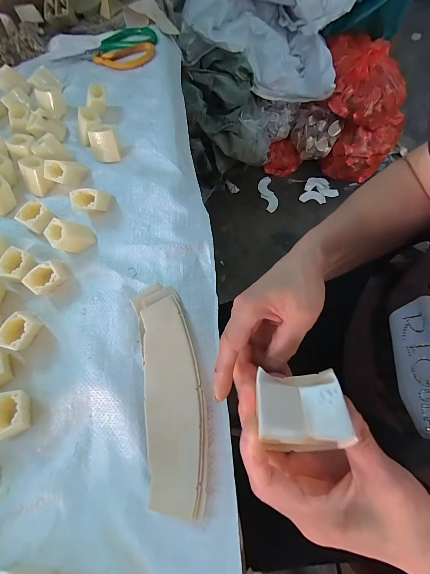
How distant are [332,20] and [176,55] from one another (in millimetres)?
852

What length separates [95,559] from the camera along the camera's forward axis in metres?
0.229

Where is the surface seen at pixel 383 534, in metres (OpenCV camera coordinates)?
(0.094, 0.137, 0.156)

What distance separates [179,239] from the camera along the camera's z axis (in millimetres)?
332

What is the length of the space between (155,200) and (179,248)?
0.256 ft

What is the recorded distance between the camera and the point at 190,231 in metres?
0.339

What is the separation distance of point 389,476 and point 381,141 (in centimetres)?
128.8

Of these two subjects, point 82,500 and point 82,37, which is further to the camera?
point 82,37

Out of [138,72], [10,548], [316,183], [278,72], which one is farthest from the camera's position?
[316,183]

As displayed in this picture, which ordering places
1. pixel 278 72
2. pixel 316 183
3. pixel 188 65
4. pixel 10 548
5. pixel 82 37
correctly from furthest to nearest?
1. pixel 316 183
2. pixel 278 72
3. pixel 188 65
4. pixel 82 37
5. pixel 10 548

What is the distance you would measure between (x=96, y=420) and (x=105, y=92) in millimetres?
454

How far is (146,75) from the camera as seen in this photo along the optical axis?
0.446m

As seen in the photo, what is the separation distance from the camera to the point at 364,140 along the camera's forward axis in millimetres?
1073

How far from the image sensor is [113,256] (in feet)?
1.097

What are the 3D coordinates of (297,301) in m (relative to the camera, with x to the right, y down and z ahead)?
(0.062, 0.011, 0.207)

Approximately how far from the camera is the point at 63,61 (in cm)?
48.7

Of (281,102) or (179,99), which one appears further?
(281,102)

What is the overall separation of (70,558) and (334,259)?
341 mm

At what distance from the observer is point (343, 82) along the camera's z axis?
37.49 inches

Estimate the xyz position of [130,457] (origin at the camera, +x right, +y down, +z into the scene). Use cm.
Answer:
(-7.6, 15.4, 25.2)

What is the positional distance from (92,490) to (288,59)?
1327 mm

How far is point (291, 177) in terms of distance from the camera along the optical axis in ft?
4.006
